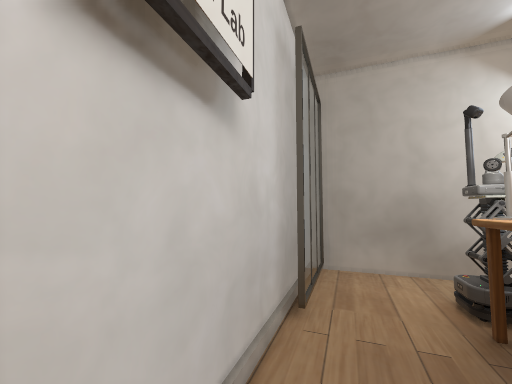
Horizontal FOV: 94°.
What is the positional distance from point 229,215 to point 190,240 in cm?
29.6

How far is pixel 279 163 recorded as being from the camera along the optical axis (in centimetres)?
191.1

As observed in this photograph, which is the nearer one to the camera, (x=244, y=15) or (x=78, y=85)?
(x=78, y=85)

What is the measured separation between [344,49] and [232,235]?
2821 mm

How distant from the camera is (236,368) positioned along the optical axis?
1.075 m

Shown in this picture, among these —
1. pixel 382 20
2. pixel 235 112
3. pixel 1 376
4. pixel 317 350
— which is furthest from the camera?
pixel 382 20

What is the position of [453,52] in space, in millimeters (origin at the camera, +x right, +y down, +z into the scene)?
(2351, -1660, 2840)

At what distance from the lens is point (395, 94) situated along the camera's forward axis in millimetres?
3033

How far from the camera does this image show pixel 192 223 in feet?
2.708

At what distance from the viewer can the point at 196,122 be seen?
862mm

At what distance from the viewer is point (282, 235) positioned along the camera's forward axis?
1943 mm

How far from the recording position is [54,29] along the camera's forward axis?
17.54 inches

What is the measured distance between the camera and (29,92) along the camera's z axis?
0.408m

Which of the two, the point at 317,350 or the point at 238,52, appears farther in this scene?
the point at 317,350

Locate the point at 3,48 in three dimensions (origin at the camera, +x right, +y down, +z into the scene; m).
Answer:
(-0.400, -0.227, 0.378)

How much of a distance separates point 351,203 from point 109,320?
10.002 ft

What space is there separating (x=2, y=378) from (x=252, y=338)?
1127 mm

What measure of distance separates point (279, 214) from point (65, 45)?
5.198 ft

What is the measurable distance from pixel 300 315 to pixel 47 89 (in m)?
1.917

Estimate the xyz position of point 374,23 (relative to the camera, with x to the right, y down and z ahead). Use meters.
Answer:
(1.213, -1.724, 2.442)

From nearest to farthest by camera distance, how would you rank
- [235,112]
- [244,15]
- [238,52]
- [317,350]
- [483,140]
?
[238,52]
[244,15]
[235,112]
[317,350]
[483,140]

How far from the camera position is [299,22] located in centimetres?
242.9
